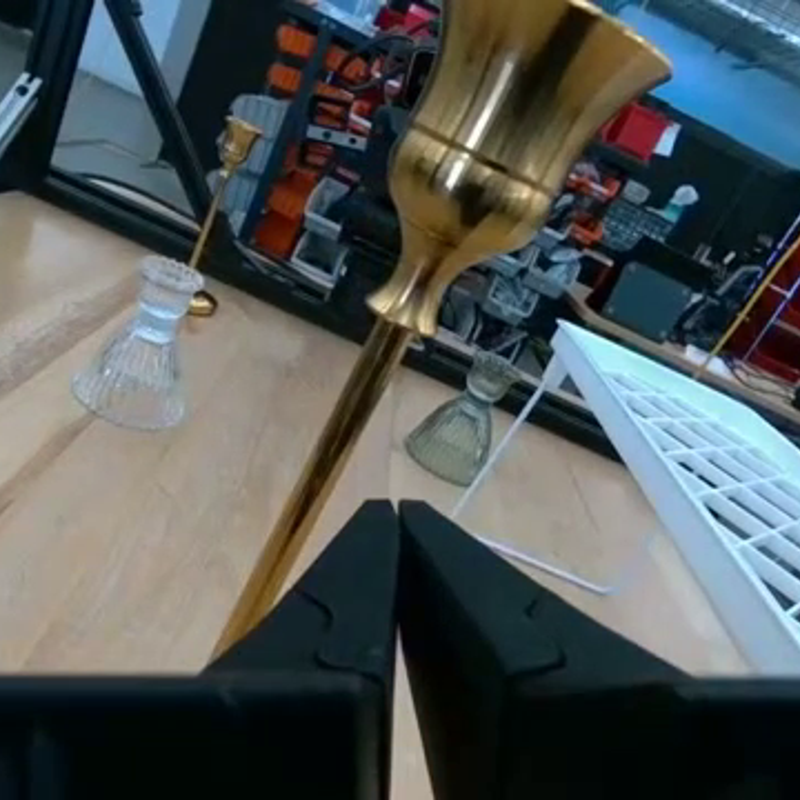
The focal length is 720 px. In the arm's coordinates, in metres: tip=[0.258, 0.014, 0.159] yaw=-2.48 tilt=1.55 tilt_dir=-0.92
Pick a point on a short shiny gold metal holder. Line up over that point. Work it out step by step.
Short shiny gold metal holder: pixel (543, 65)
Going straight down, the gripper lands: below the image
Error right in the image ≈ -0.009 m
Error up in the image ≈ 0.006 m
Image right, in the arm's axes = (cos(yaw), sin(yaw)) = (cos(-2.48), sin(-2.48)) = (-0.789, -0.614)
Image up, in the arm's axes = (-sin(yaw), cos(yaw)) = (0.614, -0.789)
Move = error right × image right + error up × image up = -0.009 × (-0.789, -0.614) + 0.006 × (0.614, -0.789) = (0.011, 0.001) m
Goal = tip + move = (0.258, 0.014) + (0.011, 0.001) = (0.269, 0.015) m
Length of the move = √(0.011² + 0.001²) = 0.011 m
Lined up before moving (within 0.02 m)? 0.011 < 0.02, so yes
